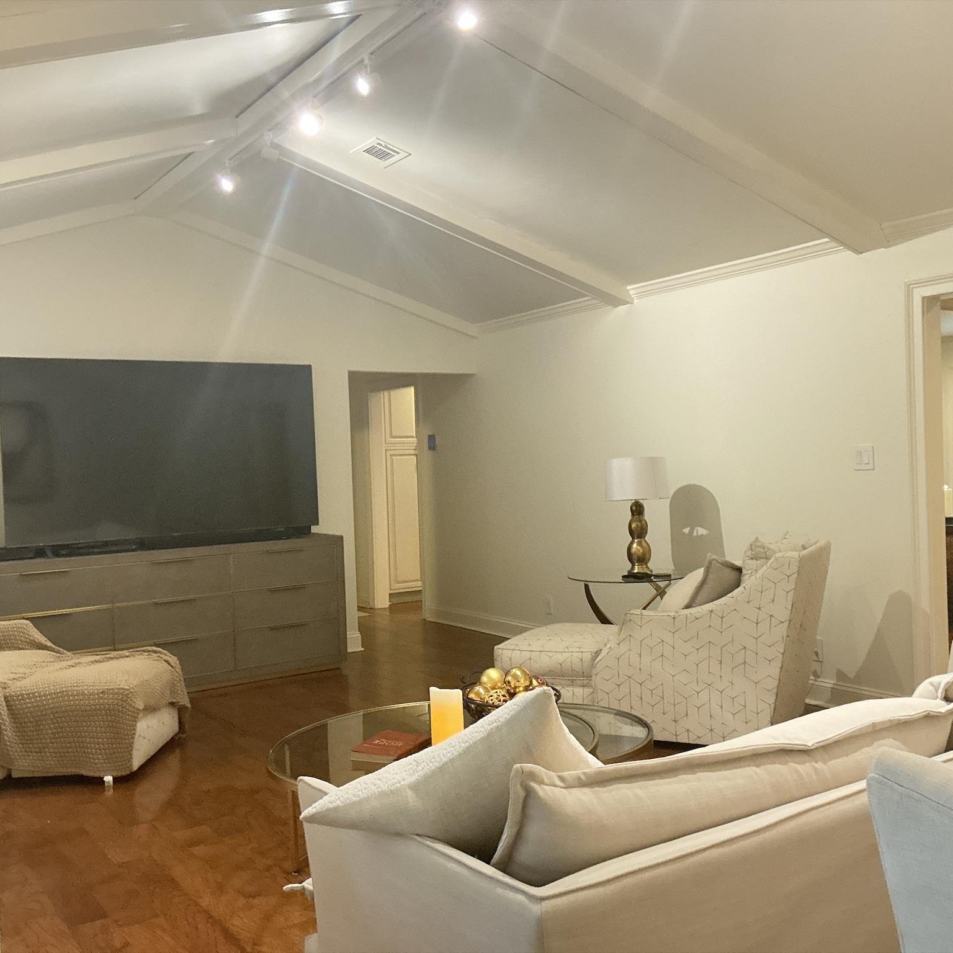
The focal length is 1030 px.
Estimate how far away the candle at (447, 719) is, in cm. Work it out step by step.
Endpoints: (435, 687), (438, 744)
Physical size ~ 17.8 cm
Size in pixels = sqrt((438 - 435)**2 + (744 - 687)**2) = 57 px
Depth = focal length * physical size / size in pixels = 1030 * 17.8 / 57 = 321.6 cm
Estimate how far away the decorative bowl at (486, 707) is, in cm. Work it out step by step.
Endpoints: (464, 714), (559, 690)
Physical size ~ 32.4 cm
Size in pixels = sqrt((559 - 464)**2 + (714 - 690)**2) = 98 px
Depth = focal length * physical size / size in pixels = 1030 * 32.4 / 98 = 340.5 cm
